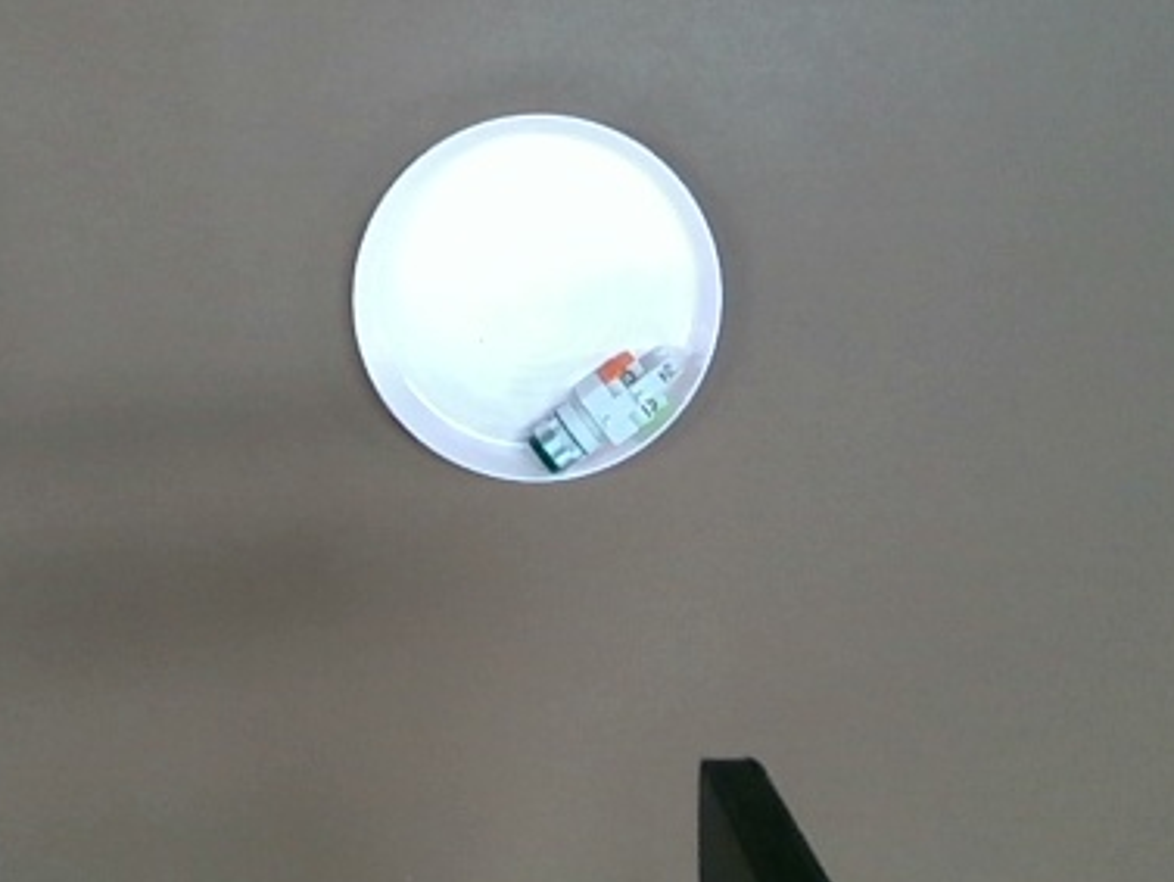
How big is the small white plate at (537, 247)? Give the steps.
Actual span ≈ 18.5 cm
Opposite edges: (353, 299), (720, 299)
Span in the image = 720 - 353 = 367 px
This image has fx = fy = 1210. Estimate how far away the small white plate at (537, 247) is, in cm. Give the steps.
Distance from the camera = focal length * actual span / span in the image = 1210 * 18.5 / 367 = 61.0 cm
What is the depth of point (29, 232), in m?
0.629
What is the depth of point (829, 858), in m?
0.656
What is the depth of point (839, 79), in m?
0.604
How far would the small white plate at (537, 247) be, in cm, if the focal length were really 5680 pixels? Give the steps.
Distance from the camera = focal length * actual span / span in the image = 5680 * 18.5 / 367 = 286.3 cm
